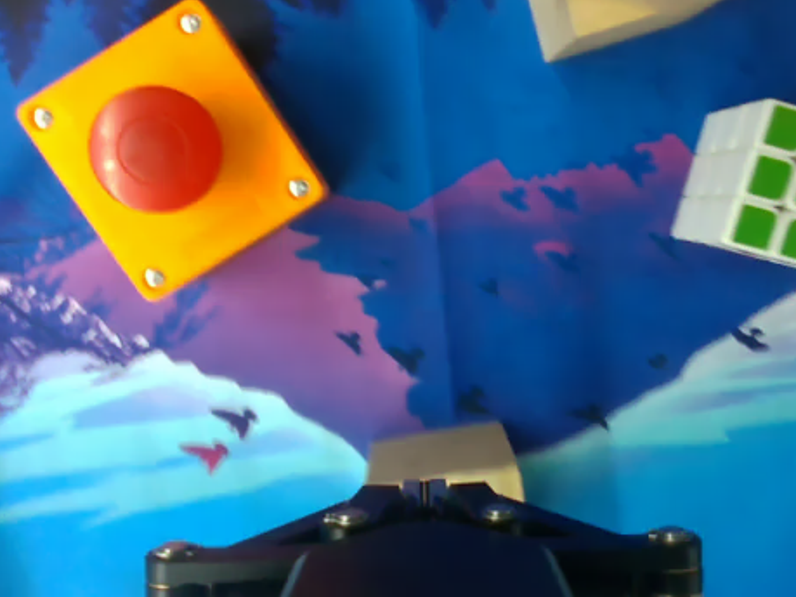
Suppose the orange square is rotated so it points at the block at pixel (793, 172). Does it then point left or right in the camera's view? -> right
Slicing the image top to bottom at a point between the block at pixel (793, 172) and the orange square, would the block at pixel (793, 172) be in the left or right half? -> right
